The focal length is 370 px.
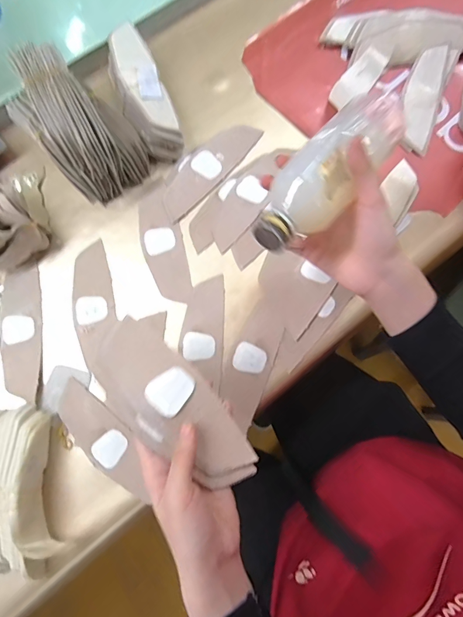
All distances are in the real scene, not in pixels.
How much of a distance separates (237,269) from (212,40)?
0.358 metres

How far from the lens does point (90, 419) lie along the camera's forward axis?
0.439 m

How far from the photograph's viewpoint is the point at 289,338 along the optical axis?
17.84 inches

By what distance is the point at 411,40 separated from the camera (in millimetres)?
526

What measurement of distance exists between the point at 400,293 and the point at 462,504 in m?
0.230

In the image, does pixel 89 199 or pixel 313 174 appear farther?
pixel 89 199

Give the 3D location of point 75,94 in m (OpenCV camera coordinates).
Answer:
(-0.175, -0.239, 0.416)

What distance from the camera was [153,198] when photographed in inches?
19.52

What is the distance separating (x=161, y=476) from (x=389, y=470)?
0.897ft

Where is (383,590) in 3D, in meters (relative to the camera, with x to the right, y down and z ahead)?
(0.133, 0.247, 0.327)

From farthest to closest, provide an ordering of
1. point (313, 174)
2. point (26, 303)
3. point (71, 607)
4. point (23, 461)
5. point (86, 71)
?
point (71, 607) → point (86, 71) → point (26, 303) → point (23, 461) → point (313, 174)

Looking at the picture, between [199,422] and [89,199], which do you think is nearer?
[199,422]

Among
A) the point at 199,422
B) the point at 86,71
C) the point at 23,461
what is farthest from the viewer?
the point at 86,71

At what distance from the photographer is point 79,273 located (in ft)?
1.565

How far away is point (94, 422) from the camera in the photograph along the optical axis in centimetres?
43.9

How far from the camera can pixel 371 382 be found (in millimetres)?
571

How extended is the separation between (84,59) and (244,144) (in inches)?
10.57

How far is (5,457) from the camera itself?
39.3cm

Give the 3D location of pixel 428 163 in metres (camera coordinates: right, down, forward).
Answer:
(0.268, -0.197, 0.507)

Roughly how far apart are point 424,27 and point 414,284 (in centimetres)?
42.6

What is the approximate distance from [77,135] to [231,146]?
20.1 centimetres

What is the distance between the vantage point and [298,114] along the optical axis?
526 mm

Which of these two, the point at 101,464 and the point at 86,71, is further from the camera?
the point at 86,71
